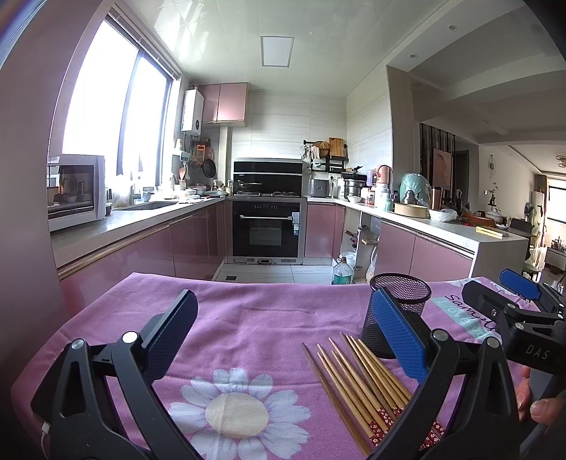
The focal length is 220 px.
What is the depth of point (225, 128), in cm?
263.6
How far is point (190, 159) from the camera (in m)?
2.38
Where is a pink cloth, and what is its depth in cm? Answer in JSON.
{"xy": [242, 344], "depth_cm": 26.6}
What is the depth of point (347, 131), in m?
2.81
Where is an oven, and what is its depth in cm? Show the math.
Pixel: (268, 229)
Endpoints: (227, 229), (305, 231)
Size in the image = √((305 − 227)² + (231 − 229)²) = 78 px
True size ≈ 88.7 cm
Depth = focal length × true size ÷ size in the image = 220 × 88.7 ÷ 78 = 250.2 cm
